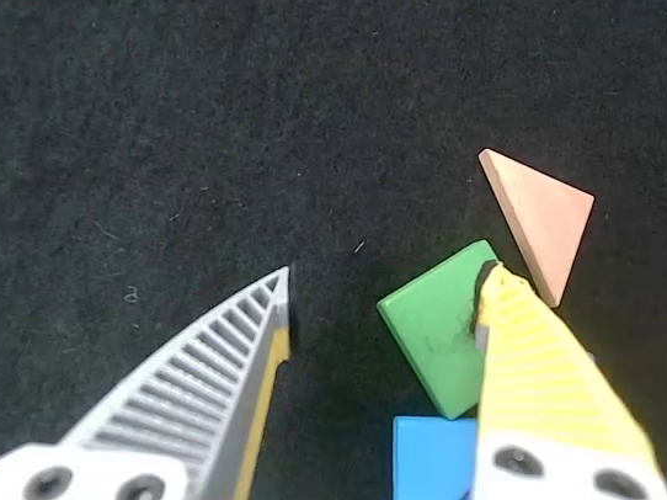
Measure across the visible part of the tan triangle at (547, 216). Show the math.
True span ≈ 2.7 cm
Edges: (512, 232), (592, 196)
Span in the image = sqrt((592 - 512)^2 + (232 - 196)^2) = 88 px
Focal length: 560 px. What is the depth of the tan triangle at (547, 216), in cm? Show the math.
Depth = focal length * true span / span in the image = 560 * 2.7 / 88 = 17.2 cm
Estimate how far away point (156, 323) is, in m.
0.152
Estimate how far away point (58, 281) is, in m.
0.152
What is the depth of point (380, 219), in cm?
16.3
